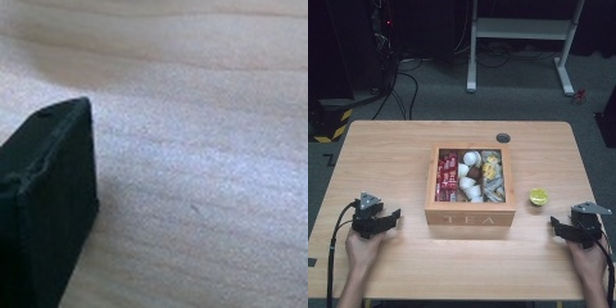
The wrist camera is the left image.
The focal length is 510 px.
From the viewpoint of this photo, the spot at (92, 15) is 13.0 centimetres away.
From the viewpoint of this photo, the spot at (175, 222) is 10.5 centimetres away.
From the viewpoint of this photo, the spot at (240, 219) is 10.4 centimetres away.
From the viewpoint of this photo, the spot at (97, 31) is 12.7 centimetres away.
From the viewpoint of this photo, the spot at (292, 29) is 12.3 centimetres away.
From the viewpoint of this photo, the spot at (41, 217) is 6.9 centimetres away.
